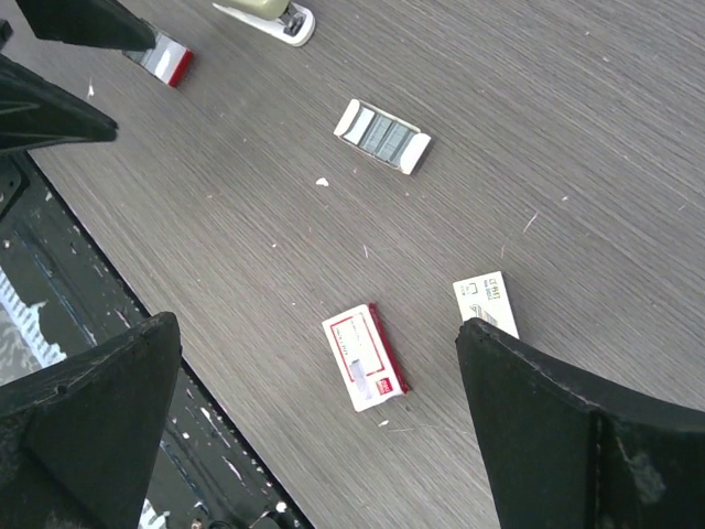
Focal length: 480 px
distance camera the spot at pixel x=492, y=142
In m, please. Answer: 0.330 m.
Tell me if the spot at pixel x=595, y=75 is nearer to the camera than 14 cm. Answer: No.
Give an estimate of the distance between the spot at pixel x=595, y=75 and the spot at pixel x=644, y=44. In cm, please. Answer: 3.2 cm.
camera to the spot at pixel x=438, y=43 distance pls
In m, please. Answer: 0.348 m.
